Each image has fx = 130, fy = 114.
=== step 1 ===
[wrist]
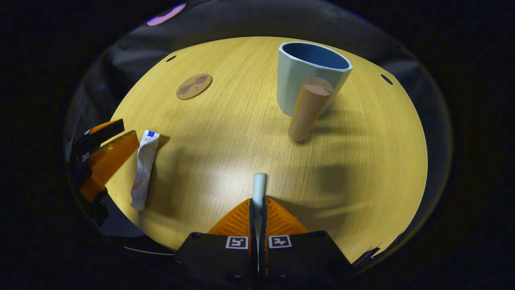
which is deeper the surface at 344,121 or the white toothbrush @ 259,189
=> the surface at 344,121
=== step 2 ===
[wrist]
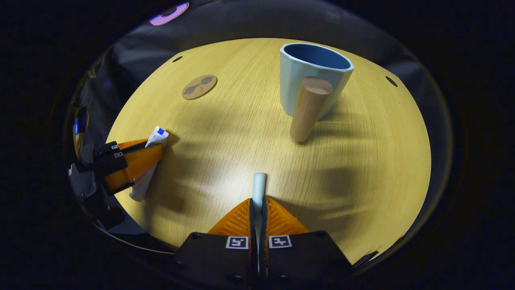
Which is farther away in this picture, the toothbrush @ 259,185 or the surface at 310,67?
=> the toothbrush @ 259,185
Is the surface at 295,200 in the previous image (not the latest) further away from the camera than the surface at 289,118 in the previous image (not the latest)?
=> no
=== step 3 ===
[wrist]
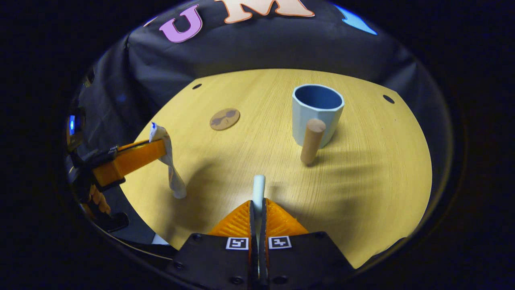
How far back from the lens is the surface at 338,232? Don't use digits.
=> thirteen centimetres
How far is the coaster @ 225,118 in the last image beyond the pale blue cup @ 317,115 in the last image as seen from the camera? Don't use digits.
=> sixteen centimetres
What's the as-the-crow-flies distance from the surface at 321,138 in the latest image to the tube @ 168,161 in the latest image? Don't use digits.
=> twenty-two centimetres
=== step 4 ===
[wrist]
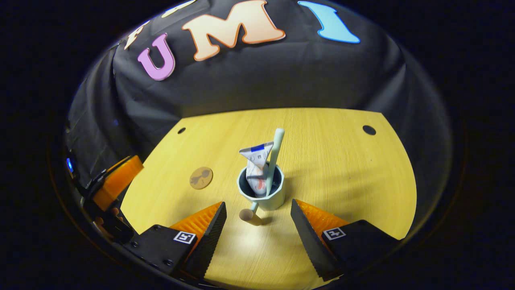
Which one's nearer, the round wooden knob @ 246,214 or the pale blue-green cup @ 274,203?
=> the round wooden knob
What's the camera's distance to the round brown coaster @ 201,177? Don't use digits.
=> thirty-five centimetres
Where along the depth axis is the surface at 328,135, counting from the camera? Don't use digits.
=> thirty-seven centimetres
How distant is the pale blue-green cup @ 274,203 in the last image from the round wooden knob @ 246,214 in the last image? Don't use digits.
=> six centimetres
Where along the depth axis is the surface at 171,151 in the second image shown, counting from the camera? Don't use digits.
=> eighteen centimetres
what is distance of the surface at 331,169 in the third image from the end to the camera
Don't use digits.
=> fourteen centimetres
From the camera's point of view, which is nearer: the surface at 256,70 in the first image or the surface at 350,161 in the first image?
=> the surface at 350,161 in the first image
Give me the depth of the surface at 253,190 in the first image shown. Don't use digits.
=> fourteen centimetres
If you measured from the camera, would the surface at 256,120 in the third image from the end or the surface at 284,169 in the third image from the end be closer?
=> the surface at 284,169 in the third image from the end
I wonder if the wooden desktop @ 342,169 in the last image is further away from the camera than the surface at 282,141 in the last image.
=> no
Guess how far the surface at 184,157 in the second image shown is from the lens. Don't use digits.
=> seventeen centimetres
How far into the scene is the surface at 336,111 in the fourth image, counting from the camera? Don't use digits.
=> forty-six centimetres
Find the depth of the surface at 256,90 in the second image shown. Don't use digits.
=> twenty centimetres
